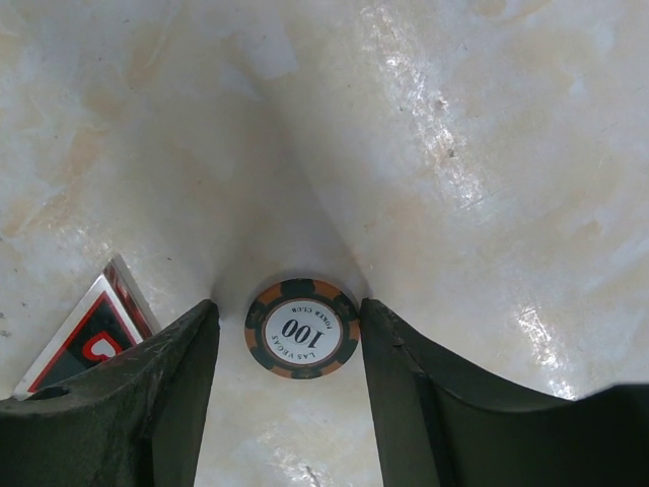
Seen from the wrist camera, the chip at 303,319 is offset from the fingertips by 0.4 cm to the right.
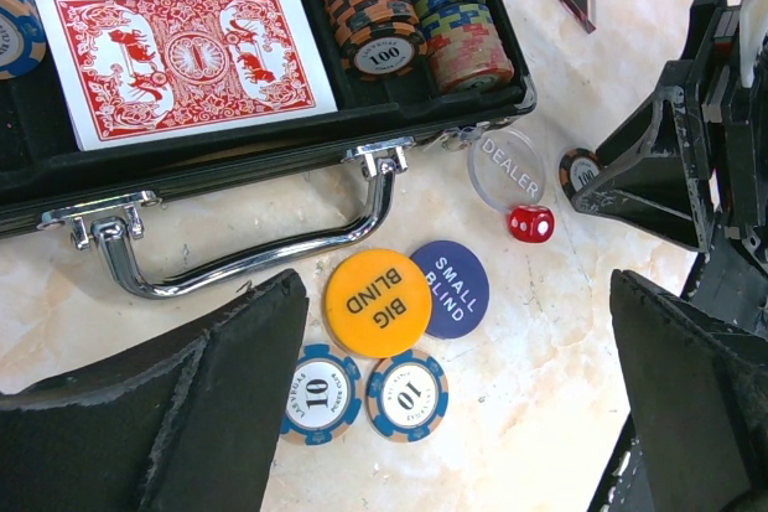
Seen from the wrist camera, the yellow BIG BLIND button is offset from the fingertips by 3.6 cm to the left.
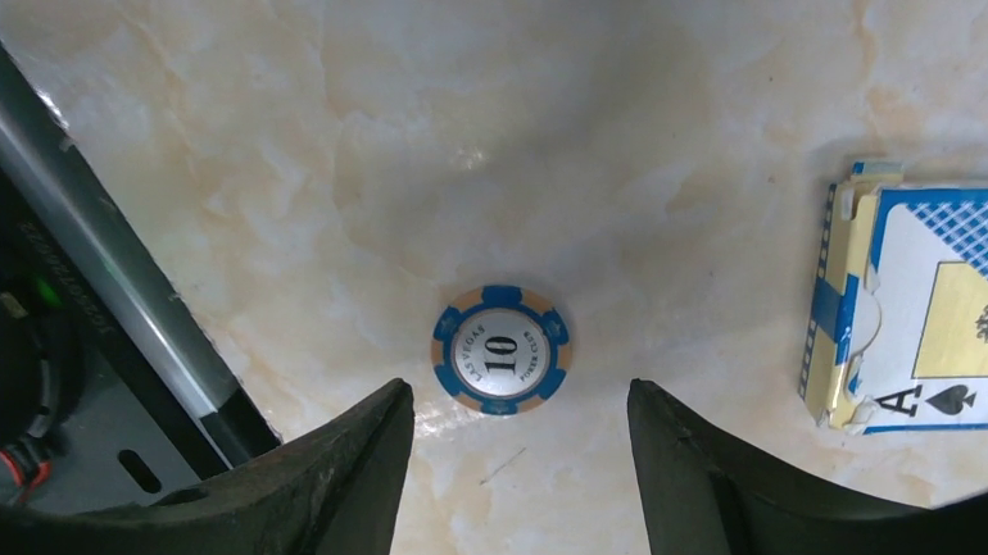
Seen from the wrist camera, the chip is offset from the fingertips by 0.6 cm to the left.
